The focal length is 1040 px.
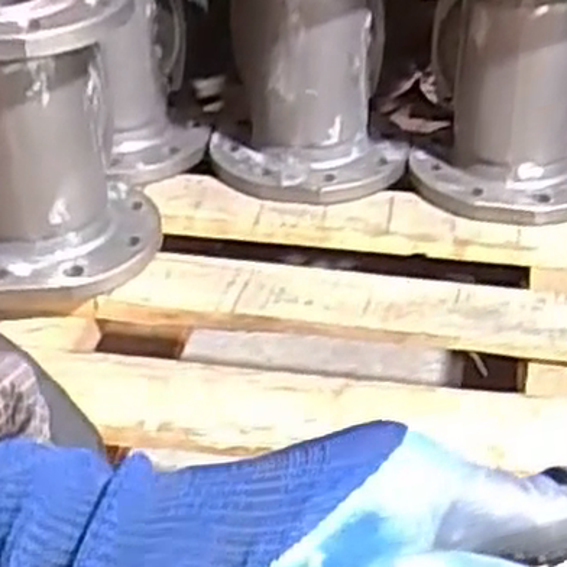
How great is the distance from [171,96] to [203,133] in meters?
0.074

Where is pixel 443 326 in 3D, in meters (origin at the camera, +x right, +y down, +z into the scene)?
(0.124, 0.033, 0.805)

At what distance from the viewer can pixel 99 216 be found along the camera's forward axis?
2.867 feet

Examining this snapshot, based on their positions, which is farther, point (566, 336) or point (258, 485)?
point (566, 336)

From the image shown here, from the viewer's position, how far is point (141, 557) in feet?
0.701

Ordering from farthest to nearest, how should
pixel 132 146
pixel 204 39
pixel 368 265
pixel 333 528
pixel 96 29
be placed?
pixel 204 39 → pixel 132 146 → pixel 368 265 → pixel 96 29 → pixel 333 528

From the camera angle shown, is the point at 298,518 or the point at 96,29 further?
the point at 96,29

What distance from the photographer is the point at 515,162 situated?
933 mm

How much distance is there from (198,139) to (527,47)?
0.326 meters

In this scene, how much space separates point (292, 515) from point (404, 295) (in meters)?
0.617

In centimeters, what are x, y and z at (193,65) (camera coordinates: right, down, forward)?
(-10.0, -24.1, 118.3)

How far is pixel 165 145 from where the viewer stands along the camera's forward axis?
3.304 ft

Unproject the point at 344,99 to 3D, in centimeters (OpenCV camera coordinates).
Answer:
(5.6, -16.5, 94.5)

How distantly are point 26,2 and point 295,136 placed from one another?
0.946ft

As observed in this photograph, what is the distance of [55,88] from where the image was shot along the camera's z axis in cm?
78.0

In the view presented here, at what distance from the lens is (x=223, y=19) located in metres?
1.153

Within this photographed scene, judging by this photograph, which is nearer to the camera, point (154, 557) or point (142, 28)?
point (154, 557)

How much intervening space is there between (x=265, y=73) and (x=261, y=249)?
0.505 ft

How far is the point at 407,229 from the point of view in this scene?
918 millimetres

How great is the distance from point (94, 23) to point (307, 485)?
0.577 m

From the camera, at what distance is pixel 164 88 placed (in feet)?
3.448

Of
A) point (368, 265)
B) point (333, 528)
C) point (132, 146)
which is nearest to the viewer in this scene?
point (333, 528)

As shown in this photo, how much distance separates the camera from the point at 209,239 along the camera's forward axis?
3.077 ft
